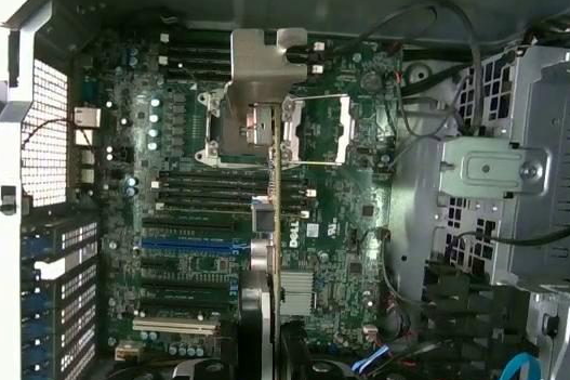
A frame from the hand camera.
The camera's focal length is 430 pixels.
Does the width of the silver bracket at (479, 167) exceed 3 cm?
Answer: Yes.
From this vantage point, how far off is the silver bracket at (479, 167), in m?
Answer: About 0.336 m.
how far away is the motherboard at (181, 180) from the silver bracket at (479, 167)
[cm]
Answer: About 26.0 cm.
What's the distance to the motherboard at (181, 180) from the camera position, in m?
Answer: About 0.416 m.
